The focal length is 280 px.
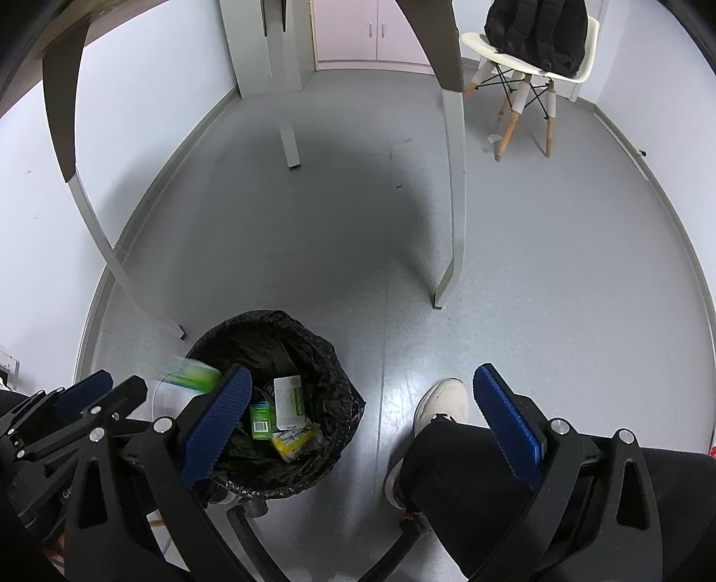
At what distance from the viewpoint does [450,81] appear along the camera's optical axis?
185 mm

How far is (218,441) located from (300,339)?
28.8 centimetres

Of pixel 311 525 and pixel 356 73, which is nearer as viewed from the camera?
pixel 311 525

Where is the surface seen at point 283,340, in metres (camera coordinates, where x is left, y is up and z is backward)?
(0.123, -0.073, -0.402)

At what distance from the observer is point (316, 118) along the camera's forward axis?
1019 millimetres

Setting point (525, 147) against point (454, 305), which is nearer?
point (454, 305)

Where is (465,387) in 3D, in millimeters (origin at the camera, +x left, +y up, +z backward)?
(-222, -210, -557)

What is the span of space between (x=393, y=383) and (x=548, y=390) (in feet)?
1.301

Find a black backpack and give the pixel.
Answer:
(537,40)

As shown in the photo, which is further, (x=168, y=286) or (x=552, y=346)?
(x=168, y=286)

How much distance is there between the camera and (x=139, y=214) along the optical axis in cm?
75.4

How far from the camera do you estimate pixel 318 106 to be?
42.41 inches

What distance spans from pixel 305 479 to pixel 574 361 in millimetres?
702

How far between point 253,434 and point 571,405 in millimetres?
750

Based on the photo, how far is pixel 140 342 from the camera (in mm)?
587

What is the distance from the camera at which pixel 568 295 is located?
0.653 meters

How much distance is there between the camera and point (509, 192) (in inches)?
32.57

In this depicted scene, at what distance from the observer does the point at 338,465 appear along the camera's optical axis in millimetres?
483
